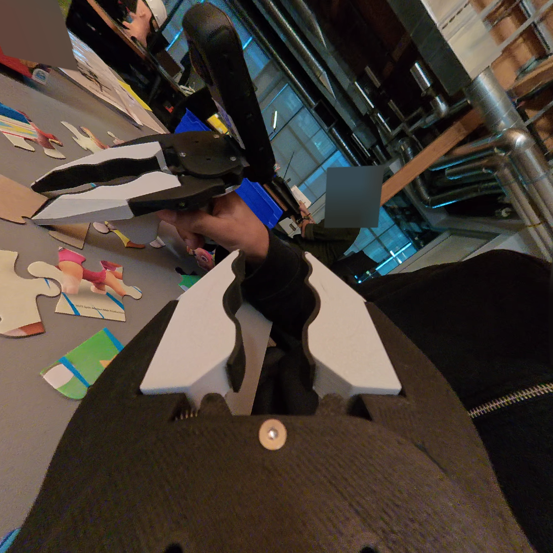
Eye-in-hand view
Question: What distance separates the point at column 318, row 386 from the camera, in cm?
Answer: 7.3 cm

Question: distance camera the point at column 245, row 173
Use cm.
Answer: 21.7 cm

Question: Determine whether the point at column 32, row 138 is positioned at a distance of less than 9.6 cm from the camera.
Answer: no

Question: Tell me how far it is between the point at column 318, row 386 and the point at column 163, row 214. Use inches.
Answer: 7.6 in

